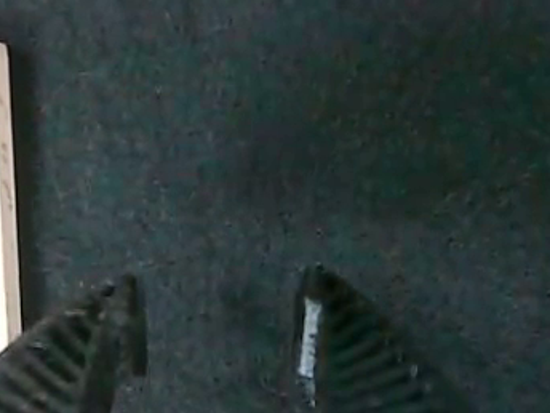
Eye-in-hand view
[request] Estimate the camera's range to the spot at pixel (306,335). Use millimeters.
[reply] 122 mm
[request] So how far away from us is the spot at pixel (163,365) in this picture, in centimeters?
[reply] 15.5 cm
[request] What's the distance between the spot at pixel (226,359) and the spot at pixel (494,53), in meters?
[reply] 0.081 m
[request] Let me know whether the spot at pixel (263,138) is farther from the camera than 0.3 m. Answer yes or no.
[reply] no
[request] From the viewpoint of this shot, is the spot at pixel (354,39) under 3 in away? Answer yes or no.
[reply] no
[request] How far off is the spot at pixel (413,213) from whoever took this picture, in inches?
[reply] 5.8 in
